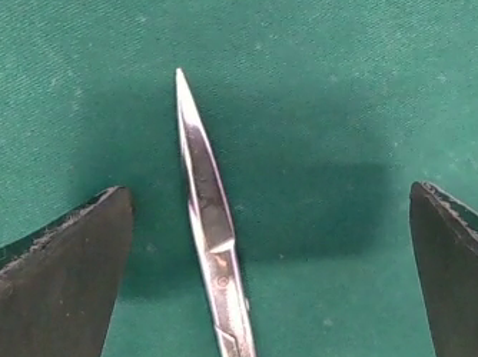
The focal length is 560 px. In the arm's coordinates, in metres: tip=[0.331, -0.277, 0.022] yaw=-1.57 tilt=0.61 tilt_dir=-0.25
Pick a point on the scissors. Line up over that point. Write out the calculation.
Scissors: at (211, 216)
Where the gripper would land: (266, 179)
Gap right in the image ≈ -0.016 m
Gap up in the image ≈ -0.010 m
Image right, in the arm's axes = (cos(yaw), sin(yaw)) = (cos(-1.57), sin(-1.57)) = (0.001, -1.000)
Image up, in the arm's axes = (-sin(yaw), cos(yaw)) = (1.000, 0.001)
Move = gap right × image right + gap up × image up = -0.016 × (0.001, -1.000) + (-0.010) × (1.000, 0.001) = (-0.010, 0.016) m
New position = tip + move = (0.331, -0.277) + (-0.010, 0.016) = (0.321, -0.261) m
Distance to move = √((-0.010)² + 0.016²) = 0.019 m
Lined up before the move (within 0.02 m)? 0.019 < 0.02, so yes
